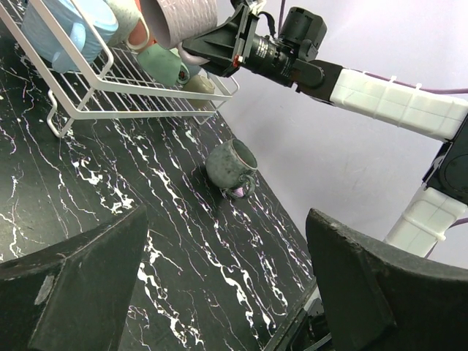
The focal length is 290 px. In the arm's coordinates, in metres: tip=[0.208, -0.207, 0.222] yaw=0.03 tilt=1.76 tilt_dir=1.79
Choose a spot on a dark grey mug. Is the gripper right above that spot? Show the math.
Dark grey mug: at (231, 164)
Where the gripper would land: (47, 349)
Gap right in the image: about 0.135 m
Gap up in the image: about 0.355 m
Image right, in the arm's axes = (cos(yaw), sin(yaw)) = (cos(0.03), sin(0.03)) = (1.000, 0.030)
Image up, in the arm's axes = (-sin(yaw), cos(yaw)) = (-0.030, 1.000)
Move = gap right * image right + gap up * image up = 0.135 * (1.000, 0.030) + 0.355 * (-0.030, 1.000) = (0.124, 0.359) m
Goal = tip + move = (0.208, -0.207) + (0.124, 0.359) = (0.332, 0.152) m
Distance to move = sqrt(0.124^2 + 0.359^2) = 0.380 m
Lined up (within 0.02 m)? 0.380 >= 0.02, so no
